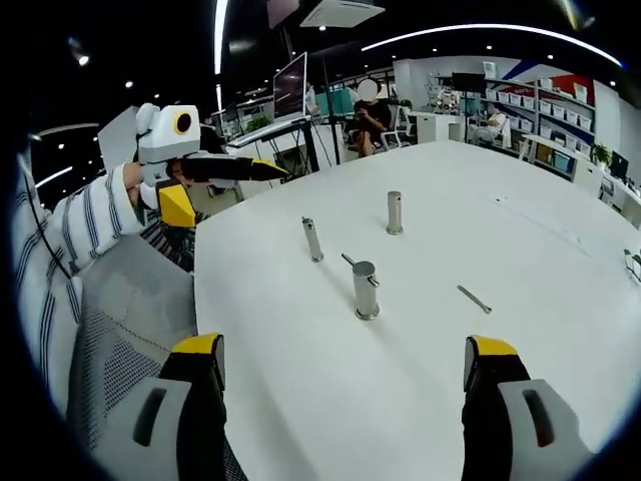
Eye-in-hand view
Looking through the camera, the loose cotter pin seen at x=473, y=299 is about 0.195 meters away.
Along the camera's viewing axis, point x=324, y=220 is 0.381 meters out.
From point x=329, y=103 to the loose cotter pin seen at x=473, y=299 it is 1.846 meters.
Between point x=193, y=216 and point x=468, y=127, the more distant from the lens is point x=468, y=127.
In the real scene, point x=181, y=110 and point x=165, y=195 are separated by 0.126 meters, point to point.
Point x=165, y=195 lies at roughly 0.113 meters from the camera.
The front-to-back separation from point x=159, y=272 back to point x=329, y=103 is 1.263 meters.
